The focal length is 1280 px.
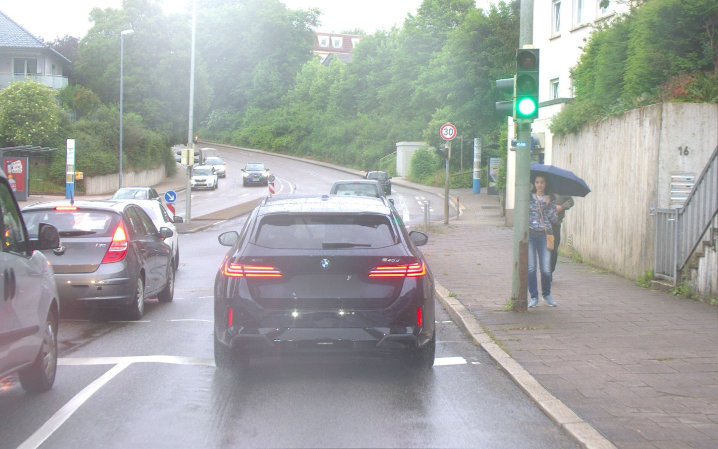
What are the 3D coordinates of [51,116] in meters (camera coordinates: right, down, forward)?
(-18.71, -6.27, 78.66)

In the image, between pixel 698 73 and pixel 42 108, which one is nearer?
pixel 698 73

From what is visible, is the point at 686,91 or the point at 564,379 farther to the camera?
the point at 686,91

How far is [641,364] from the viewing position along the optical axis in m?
11.1

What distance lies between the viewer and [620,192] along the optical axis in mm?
22422

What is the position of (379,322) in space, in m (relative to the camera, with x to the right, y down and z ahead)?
(0.18, 0.77, 9.75)

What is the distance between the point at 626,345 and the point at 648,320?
2.05m

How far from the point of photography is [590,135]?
2606cm

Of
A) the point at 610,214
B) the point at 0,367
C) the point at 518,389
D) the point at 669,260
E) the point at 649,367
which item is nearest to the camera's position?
the point at 0,367

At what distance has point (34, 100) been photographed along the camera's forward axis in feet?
256

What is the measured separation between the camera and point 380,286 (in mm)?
9765

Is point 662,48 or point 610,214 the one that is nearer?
point 662,48

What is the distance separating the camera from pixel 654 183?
64.9 ft

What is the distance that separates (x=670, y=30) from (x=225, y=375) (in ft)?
40.2

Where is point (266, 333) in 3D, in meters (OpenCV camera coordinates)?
(-0.68, 0.86, 9.70)

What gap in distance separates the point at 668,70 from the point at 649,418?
12.1m

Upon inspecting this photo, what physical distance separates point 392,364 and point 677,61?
37.8 feet

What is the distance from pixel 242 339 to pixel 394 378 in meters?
1.19

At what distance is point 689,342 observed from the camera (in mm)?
12601

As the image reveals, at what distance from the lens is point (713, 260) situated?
16472mm

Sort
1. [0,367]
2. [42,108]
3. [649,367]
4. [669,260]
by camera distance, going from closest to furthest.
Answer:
[0,367] < [649,367] < [669,260] < [42,108]

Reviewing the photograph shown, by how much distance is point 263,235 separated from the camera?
9.79 metres

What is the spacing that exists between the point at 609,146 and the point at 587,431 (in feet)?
53.1
